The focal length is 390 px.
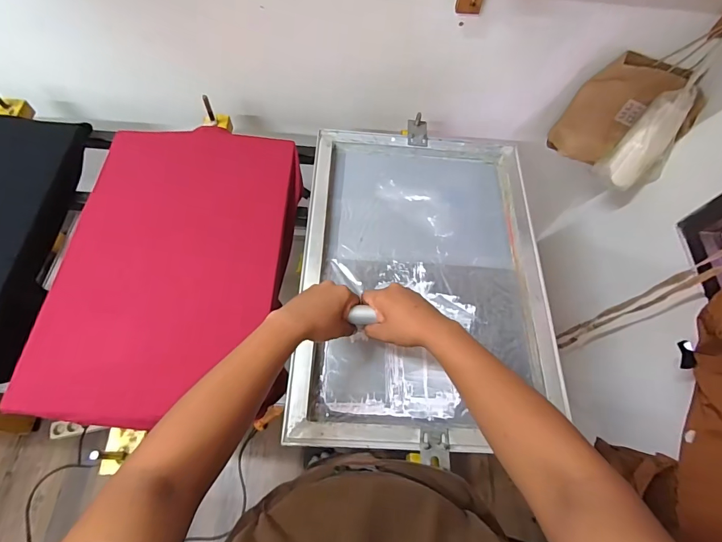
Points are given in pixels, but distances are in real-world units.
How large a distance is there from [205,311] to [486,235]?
59.7 centimetres

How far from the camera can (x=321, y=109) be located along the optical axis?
3.396ft

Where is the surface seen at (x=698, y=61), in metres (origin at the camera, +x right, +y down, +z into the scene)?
(0.738, -0.458, 0.842)

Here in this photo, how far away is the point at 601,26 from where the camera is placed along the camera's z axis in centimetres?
83.9

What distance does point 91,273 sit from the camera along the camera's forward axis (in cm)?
73.1

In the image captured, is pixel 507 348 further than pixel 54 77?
No

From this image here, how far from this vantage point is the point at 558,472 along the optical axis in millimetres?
354

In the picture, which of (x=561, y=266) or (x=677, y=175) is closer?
(x=677, y=175)

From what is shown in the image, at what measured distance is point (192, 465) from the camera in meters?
0.369

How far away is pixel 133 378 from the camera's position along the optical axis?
2.270 ft

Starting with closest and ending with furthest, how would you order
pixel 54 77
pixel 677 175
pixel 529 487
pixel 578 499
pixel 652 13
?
1. pixel 578 499
2. pixel 529 487
3. pixel 652 13
4. pixel 677 175
5. pixel 54 77

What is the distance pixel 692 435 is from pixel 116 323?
1121mm

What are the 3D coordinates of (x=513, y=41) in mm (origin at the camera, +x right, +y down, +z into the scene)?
(342, -514, 864)

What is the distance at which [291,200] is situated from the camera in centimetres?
85.5

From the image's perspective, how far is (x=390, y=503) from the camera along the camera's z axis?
1.179ft

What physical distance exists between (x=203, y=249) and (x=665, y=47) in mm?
1097

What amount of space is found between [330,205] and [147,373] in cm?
47.2

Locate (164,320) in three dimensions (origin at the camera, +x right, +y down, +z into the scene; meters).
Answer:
(-0.378, 0.095, 0.743)

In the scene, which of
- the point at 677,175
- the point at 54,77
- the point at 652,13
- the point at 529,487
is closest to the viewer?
the point at 529,487

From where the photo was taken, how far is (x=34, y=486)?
128.1 cm

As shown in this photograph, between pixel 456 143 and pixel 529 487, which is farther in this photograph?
pixel 456 143

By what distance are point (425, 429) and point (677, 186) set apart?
88.8 centimetres

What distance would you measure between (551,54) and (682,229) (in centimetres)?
52.2
